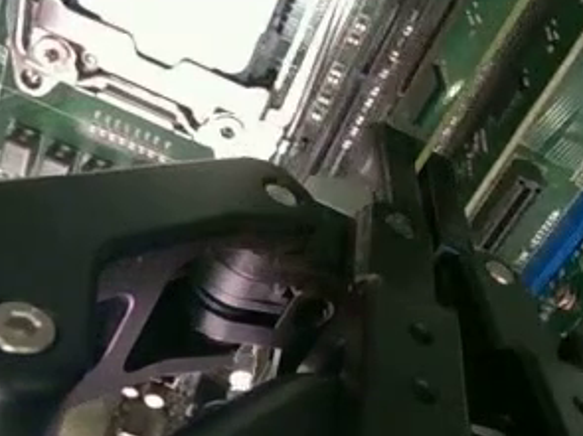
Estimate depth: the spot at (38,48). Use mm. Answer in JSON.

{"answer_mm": 193}

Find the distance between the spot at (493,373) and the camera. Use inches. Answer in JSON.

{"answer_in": 4.1}

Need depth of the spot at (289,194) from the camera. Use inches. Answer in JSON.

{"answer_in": 4.7}

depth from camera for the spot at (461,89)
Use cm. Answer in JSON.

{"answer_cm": 16.2}

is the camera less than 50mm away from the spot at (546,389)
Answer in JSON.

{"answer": false}

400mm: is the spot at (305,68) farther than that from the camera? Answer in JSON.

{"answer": false}

